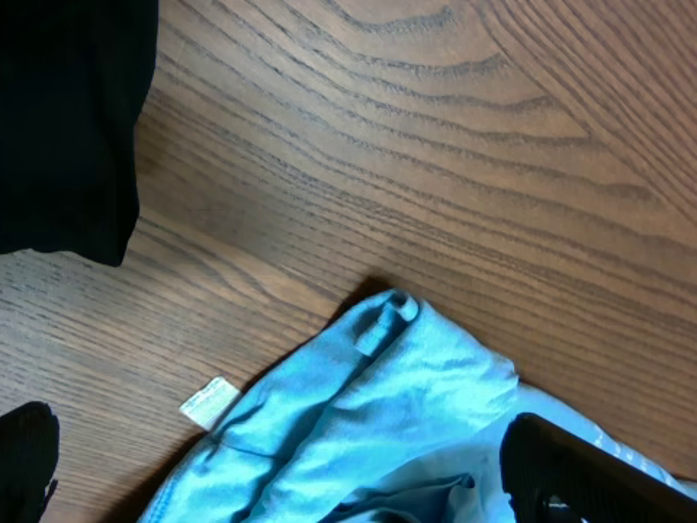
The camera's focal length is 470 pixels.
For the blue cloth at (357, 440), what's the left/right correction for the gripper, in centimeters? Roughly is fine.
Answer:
3 cm to the right
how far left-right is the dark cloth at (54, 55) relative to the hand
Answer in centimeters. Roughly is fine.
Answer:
5 cm to the left
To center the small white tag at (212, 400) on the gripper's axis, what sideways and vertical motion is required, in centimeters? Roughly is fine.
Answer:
3 cm to the left; 9 cm down
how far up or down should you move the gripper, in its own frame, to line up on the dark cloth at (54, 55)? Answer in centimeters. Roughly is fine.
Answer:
7 cm up
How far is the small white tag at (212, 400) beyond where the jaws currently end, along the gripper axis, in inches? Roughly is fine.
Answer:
4 in
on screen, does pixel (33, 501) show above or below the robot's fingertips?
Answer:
Below
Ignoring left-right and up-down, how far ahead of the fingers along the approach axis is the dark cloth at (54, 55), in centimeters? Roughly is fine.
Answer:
4 cm
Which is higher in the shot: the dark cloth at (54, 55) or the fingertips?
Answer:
The dark cloth at (54, 55)
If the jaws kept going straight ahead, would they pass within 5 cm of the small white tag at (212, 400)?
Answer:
No
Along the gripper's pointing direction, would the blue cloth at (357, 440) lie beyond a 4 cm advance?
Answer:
Yes
